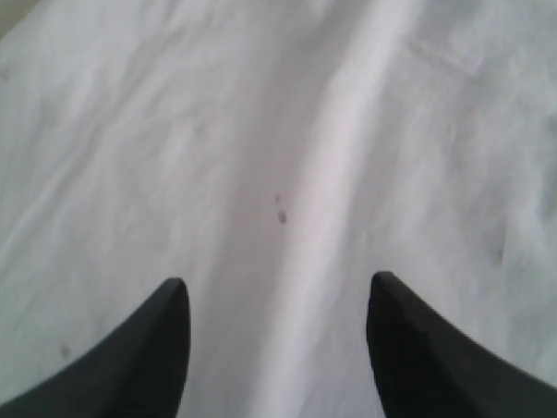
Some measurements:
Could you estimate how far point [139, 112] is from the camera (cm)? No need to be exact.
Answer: 21 cm
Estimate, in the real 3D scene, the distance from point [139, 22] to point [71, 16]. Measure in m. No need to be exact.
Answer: 0.04 m
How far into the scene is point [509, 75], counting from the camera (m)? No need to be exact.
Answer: 0.19 m
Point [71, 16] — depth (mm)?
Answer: 225 mm
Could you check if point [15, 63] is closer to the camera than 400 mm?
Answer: Yes
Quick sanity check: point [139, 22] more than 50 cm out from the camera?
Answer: No
